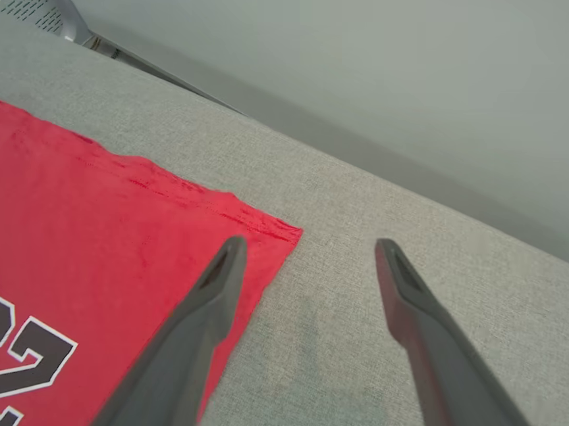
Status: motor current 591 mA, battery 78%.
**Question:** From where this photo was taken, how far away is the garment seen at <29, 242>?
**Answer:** I'd say 25.9 centimeters.

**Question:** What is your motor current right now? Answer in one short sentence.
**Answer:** My motor current is 591 mA.

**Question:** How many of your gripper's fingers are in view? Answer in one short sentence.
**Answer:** Two of my gripper's fingers are in view.

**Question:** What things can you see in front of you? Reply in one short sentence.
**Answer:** I can see red fabric with black and white markings on a grey surface, a pale grey wall, and part of a light perforated object.

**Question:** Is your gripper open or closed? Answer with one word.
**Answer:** Open

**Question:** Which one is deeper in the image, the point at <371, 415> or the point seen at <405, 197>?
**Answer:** The point seen at <405, 197> is the more distant one.

